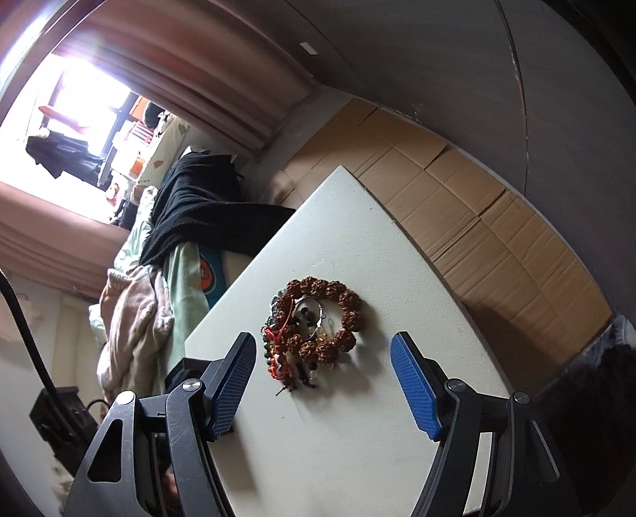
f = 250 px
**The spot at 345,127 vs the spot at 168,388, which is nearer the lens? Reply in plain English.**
Closer: the spot at 168,388

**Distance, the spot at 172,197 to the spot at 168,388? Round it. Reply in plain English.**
~82 cm

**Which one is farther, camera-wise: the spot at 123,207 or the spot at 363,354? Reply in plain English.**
I think the spot at 123,207.

